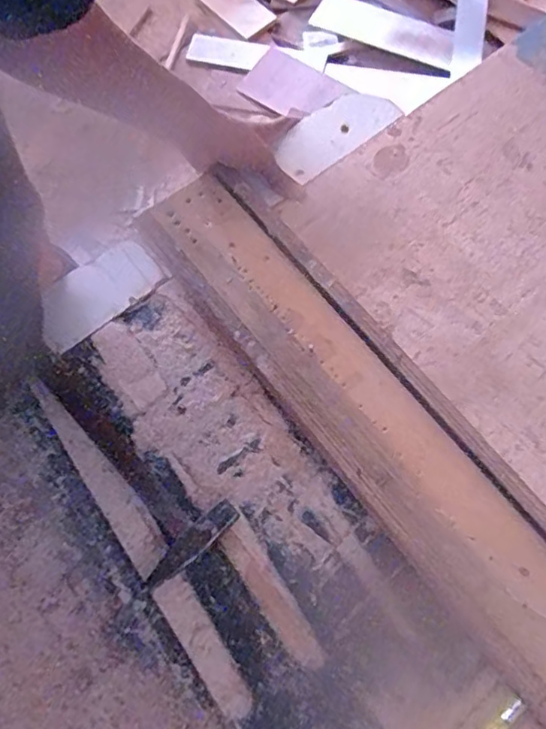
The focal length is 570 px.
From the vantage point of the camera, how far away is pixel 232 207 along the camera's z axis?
0.61m

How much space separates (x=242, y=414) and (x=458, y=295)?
25.9cm

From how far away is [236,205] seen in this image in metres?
0.61

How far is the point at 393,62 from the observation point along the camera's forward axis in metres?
1.51

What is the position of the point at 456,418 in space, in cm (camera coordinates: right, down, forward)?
(16.8, 5.0, 51.3)

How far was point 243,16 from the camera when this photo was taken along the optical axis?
5.384 ft

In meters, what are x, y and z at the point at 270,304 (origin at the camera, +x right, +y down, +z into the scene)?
(-0.002, -0.062, 0.575)

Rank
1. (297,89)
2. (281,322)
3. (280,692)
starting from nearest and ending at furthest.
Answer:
(280,692) → (281,322) → (297,89)

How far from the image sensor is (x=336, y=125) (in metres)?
0.67

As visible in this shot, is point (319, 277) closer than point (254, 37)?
Yes

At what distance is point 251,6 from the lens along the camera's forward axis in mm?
1628

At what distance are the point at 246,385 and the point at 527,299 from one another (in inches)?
12.14

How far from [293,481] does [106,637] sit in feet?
0.68

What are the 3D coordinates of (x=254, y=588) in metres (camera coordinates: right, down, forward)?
(-0.016, 0.198, 0.510)

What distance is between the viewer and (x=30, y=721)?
481 millimetres

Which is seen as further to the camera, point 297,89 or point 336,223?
point 297,89

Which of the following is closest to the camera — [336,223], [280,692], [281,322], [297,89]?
[280,692]

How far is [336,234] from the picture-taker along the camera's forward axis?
62.3cm

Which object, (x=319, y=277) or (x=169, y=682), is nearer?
(x=169, y=682)

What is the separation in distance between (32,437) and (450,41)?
1.48 metres

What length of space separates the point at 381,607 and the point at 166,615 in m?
0.19

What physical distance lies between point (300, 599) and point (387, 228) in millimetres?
388

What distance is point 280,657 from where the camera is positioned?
49.2cm
